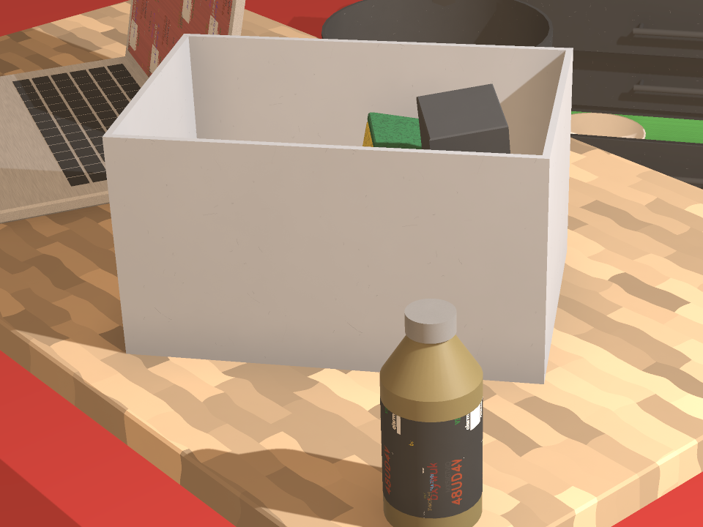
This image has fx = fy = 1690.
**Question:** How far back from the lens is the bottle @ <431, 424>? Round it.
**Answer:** It's about 97 cm away.

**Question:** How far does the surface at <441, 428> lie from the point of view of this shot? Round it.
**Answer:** Around 98 cm.

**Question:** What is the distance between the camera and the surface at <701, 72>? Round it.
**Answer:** 285 cm from the camera.

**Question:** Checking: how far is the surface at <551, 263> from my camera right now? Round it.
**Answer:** Looks like 116 cm.

